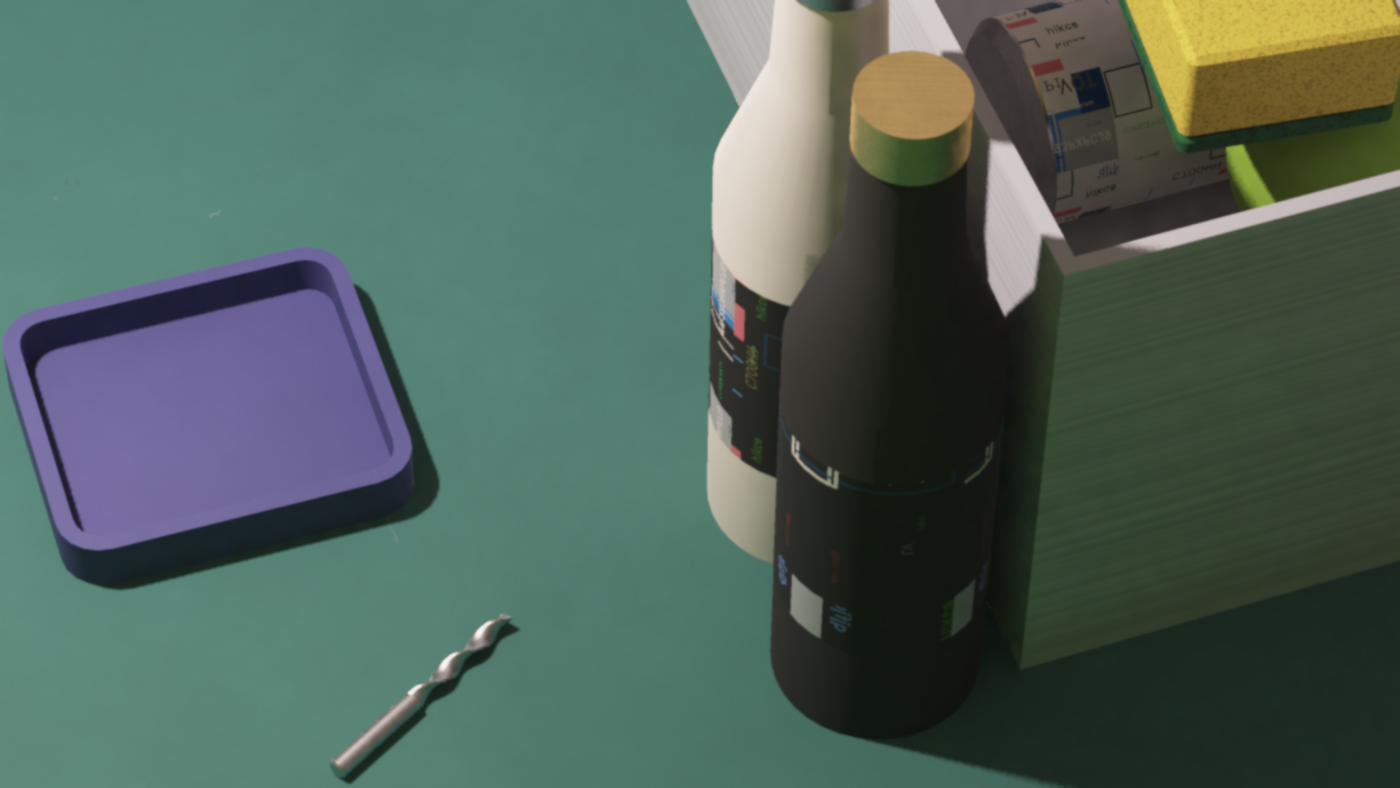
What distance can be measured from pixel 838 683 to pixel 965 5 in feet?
0.950

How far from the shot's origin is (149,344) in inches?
53.02

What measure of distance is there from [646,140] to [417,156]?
72 mm

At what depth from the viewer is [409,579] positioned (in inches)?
50.97

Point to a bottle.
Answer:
(890, 425)

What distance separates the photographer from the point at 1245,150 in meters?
1.297

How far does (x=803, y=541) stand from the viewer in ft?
3.962

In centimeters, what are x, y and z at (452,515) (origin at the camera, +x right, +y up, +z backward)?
(-7.2, -3.6, -131.0)

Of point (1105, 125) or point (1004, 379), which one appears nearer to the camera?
point (1004, 379)

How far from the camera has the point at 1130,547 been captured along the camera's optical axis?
4.099 ft

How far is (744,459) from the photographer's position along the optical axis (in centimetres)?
127.1

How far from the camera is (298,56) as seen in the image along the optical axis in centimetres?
142.9

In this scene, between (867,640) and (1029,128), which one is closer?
(867,640)

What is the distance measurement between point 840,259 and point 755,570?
0.179 metres

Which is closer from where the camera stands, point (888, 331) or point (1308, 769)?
point (888, 331)

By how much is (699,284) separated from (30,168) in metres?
0.214

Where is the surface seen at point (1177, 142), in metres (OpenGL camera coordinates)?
(0.134, 0.071, -1.256)

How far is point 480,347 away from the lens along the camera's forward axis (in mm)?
1351
